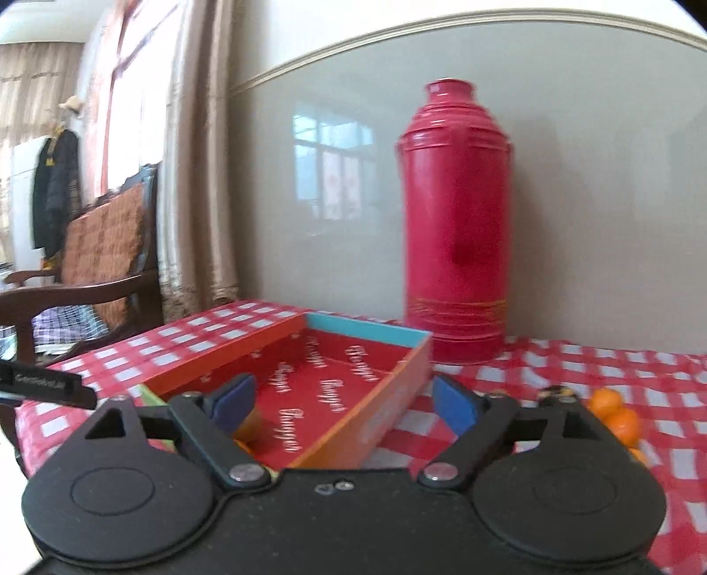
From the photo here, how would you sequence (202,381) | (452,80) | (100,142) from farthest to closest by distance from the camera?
1. (100,142)
2. (452,80)
3. (202,381)

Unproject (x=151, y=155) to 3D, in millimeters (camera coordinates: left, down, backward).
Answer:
(847, -635, -1166)

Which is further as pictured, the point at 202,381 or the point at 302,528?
the point at 202,381

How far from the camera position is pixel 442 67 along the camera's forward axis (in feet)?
1.423

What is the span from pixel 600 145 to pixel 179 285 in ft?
2.795

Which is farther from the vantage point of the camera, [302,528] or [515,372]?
[515,372]

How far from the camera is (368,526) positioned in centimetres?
4.4

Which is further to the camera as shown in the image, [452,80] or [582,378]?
[452,80]

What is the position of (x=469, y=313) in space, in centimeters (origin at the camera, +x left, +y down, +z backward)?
(-14.6, 1.5, -36.6)

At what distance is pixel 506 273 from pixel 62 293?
862 mm

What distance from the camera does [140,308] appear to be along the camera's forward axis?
756mm

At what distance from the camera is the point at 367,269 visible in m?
0.597

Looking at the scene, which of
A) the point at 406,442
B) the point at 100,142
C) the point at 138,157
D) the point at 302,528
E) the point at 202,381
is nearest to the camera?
the point at 302,528

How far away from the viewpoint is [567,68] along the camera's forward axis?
321 mm

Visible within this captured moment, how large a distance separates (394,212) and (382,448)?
1.333 feet

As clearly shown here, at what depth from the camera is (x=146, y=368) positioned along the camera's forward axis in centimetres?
37.5

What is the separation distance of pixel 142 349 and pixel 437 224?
1.485ft

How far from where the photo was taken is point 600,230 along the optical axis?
365 mm

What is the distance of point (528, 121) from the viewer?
386 millimetres

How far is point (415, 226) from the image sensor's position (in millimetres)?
384

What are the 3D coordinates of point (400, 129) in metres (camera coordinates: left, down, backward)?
(-0.096, -0.292, -0.504)

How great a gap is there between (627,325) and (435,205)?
1.171 ft

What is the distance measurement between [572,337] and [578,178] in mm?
239
